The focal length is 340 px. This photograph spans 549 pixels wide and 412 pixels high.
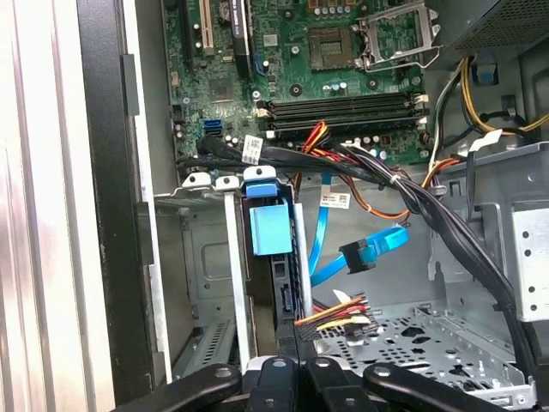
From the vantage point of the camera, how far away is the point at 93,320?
1.111 feet

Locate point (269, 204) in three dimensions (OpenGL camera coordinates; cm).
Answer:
(-0.1, 0.3, -19.2)

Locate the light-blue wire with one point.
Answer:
(380, 245)

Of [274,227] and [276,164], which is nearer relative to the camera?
[274,227]

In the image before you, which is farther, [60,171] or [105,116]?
[60,171]

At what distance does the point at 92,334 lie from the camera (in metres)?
0.338

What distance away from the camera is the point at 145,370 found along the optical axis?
0.542 feet

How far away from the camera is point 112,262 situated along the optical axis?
165mm

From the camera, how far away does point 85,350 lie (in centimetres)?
33.8

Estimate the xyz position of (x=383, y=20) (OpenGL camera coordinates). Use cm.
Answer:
(10.8, 18.5, -32.9)

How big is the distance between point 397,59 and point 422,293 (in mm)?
232

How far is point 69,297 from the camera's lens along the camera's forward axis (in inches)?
13.30

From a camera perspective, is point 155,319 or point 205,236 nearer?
point 155,319

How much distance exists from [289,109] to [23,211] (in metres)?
0.283

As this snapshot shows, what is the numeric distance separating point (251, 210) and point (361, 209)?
0.189 meters

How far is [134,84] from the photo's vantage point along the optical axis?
0.172 meters

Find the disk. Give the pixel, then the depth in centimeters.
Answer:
(271,230), 18.5 centimeters

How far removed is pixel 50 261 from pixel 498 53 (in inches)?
18.95

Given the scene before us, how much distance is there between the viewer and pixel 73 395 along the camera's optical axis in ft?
1.103
